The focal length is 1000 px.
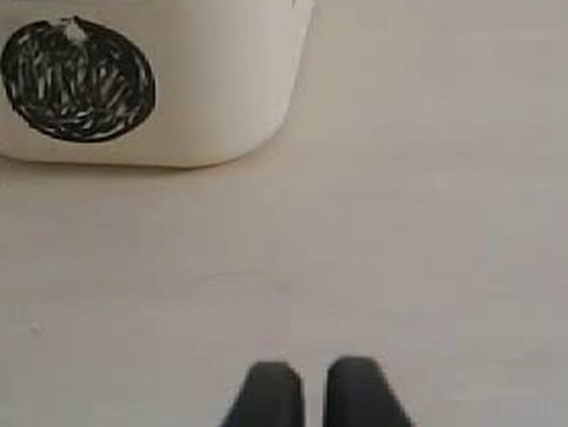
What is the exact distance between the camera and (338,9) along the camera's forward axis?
0.605 m

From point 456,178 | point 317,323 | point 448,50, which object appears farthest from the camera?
point 448,50

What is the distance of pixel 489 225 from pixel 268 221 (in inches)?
3.77

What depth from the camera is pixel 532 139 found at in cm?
48.0

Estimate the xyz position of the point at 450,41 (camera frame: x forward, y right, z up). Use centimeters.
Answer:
(56.4, 9.5, 9.7)

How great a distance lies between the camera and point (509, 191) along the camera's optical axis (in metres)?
0.448

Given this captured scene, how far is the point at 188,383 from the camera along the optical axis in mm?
370

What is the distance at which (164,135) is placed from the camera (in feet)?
1.506

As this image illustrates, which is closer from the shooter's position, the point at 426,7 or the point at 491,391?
the point at 491,391

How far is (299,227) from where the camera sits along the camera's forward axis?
43.7 cm

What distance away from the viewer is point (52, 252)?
436 mm

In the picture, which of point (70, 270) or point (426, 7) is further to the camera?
point (426, 7)

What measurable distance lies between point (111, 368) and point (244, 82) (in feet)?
0.468

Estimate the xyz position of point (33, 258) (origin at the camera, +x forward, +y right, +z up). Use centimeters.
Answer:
(43.3, -10.5, -1.9)

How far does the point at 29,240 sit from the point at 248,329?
0.378 ft

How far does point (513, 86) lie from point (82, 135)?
0.222 m

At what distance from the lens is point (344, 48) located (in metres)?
0.565

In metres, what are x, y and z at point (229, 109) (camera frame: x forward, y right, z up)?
(0.454, -0.024, 0.047)

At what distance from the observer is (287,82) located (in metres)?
0.488

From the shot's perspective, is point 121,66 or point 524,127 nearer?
point 121,66

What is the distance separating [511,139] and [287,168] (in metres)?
0.110

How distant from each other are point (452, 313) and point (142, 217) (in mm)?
147

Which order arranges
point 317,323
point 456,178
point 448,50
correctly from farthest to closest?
point 448,50, point 456,178, point 317,323
